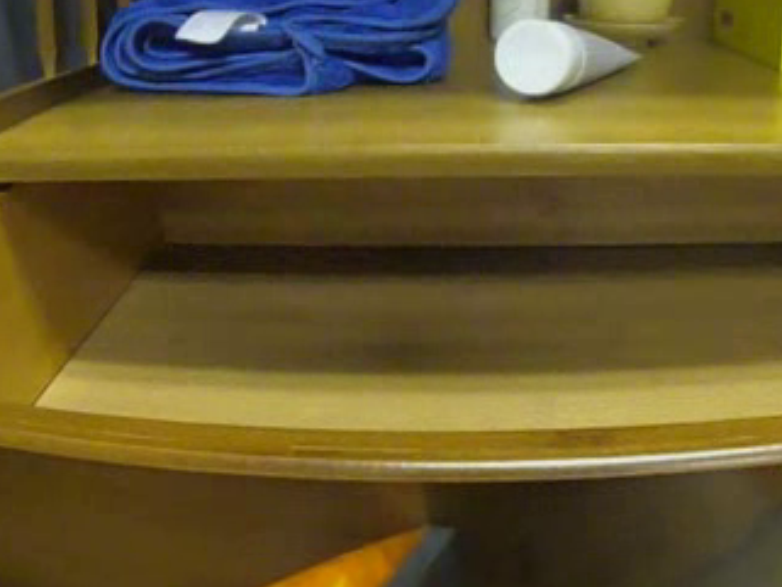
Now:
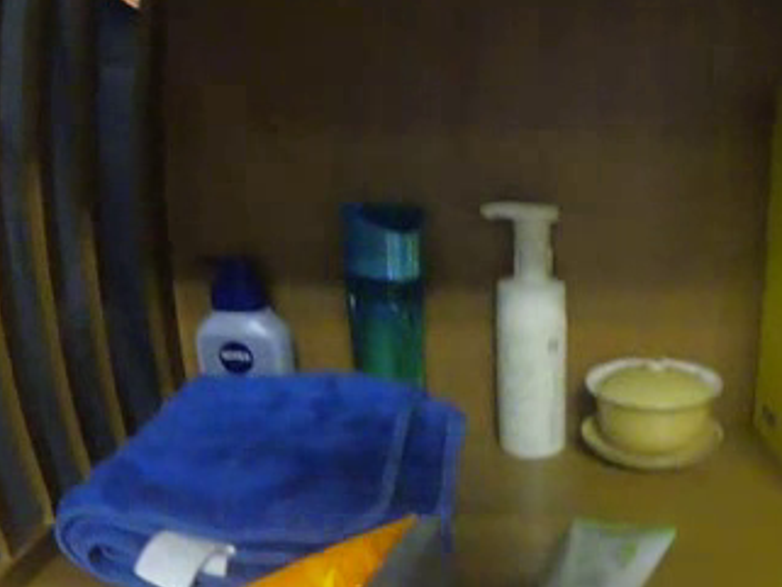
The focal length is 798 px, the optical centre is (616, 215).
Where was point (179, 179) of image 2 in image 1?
out of view
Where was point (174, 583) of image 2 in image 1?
[207, 38]
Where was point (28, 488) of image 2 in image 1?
[84, 41]
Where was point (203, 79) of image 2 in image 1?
out of view
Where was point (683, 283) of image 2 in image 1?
out of view
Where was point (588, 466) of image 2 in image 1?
hidden
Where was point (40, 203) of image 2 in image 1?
out of view
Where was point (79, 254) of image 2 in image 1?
out of view
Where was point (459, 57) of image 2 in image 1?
out of view
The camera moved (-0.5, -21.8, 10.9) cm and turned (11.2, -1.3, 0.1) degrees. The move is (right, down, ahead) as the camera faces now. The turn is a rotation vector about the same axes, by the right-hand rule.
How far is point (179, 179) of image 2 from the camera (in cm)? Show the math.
In image 1: out of view, so can't triangulate
Depth by eye ≈ 50.3 cm
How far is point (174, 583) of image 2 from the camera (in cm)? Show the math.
In image 1: (207, 38)
Lens distortion: too large to triangulate
Depth by eye ≈ 27.3 cm
